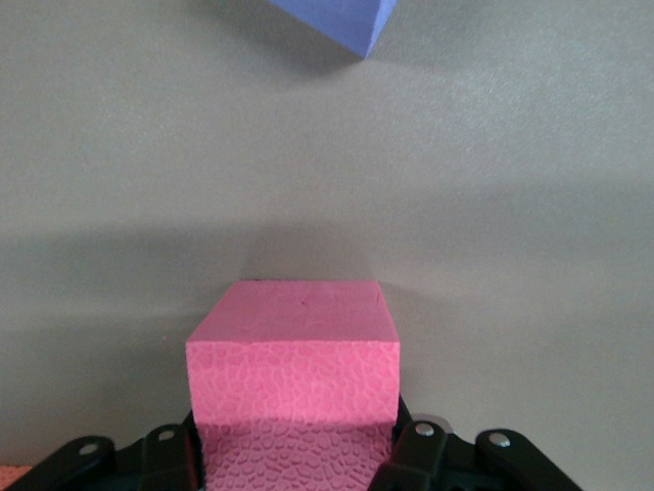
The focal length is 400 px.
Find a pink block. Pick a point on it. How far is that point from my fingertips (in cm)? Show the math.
Where the fingertips would meet: at (303, 391), depth ≈ 16.4 cm
Pink block: at (293, 360), depth ≈ 10.6 cm
Ahead = object depth − fingertip depth = 10.6 − 16.4 = -5.8 cm
Right of the fingertips ≈ 0.1 cm
Down from the fingertips ≈ -2.9 cm
Total distance = √(ahead² + right² + down²) = √((-5.8)² + 0.1² + (-2.9)²) = 6.5 cm
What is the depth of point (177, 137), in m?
0.157
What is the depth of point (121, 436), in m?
0.182
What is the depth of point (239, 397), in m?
0.108
